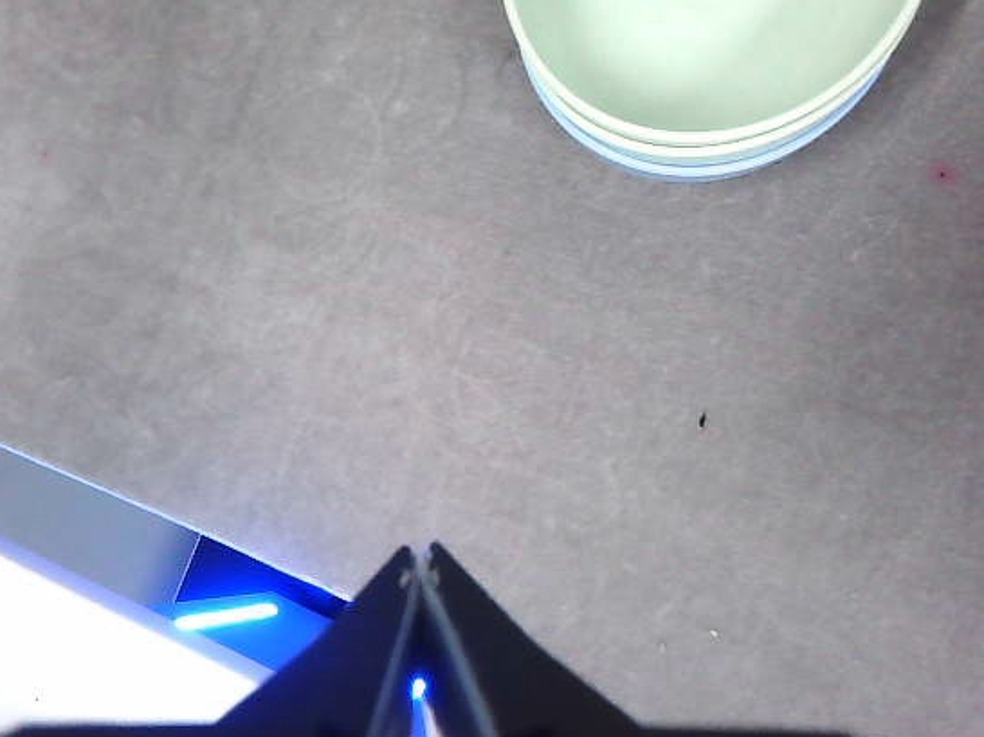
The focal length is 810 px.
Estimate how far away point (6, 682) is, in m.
0.402
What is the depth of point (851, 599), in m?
0.320
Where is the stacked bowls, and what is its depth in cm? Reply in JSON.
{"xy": [712, 62], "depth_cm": 34.3}
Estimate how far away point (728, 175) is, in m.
0.327
